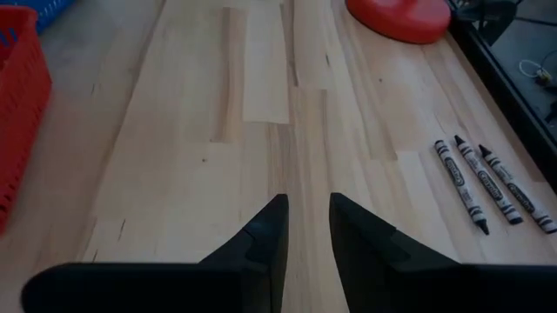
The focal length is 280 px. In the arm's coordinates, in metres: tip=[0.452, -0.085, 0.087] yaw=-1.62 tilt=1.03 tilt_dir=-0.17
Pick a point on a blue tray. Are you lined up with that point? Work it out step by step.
Blue tray: at (47, 16)
Spot straight below the gripper: (271, 271)
Offset right in the picture ≈ -0.212 m
Offset up in the picture ≈ 0.201 m
Picture right, in the arm's axes = (cos(yaw), sin(yaw)) = (cos(-1.62), sin(-1.62)) = (-0.049, -0.999)
Picture up, in the arm's axes = (-sin(yaw), cos(yaw)) = (0.999, -0.049)
Move = offset right × picture right + offset up × picture up = -0.212 × (-0.049, -0.999) + 0.201 × (0.999, -0.049) = (0.211, 0.202) m
Target = tip + move = (0.452, -0.085) + (0.211, 0.202) = (0.663, 0.117) m
Length of the move = √(0.211² + 0.202²) = 0.292 m
Lined up (within 0.02 m)? 0.292 ≥ 0.02, so no
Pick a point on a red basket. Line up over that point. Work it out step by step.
Red basket: at (26, 83)
Spot straight below the gripper: (271, 271)
Offset right in the picture ≈ -0.167 m
Offset up in the picture ≈ 0.094 m
Picture right, in the arm's axes = (cos(yaw), sin(yaw)) = (cos(-1.62), sin(-1.62)) = (-0.049, -0.999)
Picture up, in the arm's axes = (-sin(yaw), cos(yaw)) = (0.999, -0.049)
Move = offset right × picture right + offset up × picture up = -0.167 × (-0.049, -0.999) + 0.094 × (0.999, -0.049) = (0.102, 0.162) m
Target = tip + move = (0.452, -0.085) + (0.102, 0.162) = (0.554, 0.077) m
Length of the move = √(0.102² + 0.162²) = 0.191 m
Lined up before moving (within 0.02 m)? 0.191 ≥ 0.02, so no
